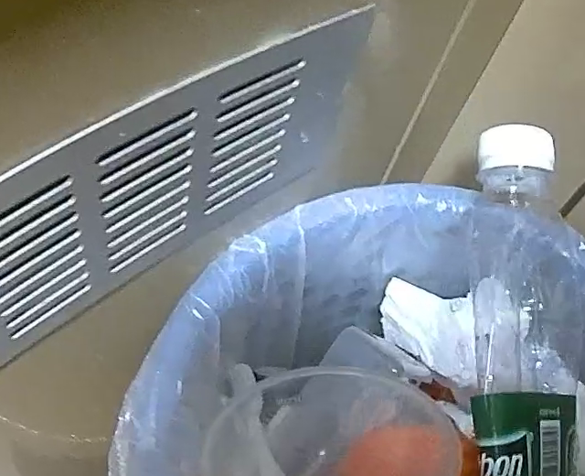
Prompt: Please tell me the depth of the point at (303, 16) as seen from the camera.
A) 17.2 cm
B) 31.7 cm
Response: A

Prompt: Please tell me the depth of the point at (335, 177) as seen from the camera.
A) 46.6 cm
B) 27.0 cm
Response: B

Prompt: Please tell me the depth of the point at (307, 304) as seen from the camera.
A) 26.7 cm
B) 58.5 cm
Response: A

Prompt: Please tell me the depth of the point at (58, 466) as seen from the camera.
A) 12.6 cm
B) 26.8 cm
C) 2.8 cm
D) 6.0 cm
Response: B

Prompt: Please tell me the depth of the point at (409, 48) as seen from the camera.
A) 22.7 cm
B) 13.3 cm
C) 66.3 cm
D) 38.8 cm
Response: A

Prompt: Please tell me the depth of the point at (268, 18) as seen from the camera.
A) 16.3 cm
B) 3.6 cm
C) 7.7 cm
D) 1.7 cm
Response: A

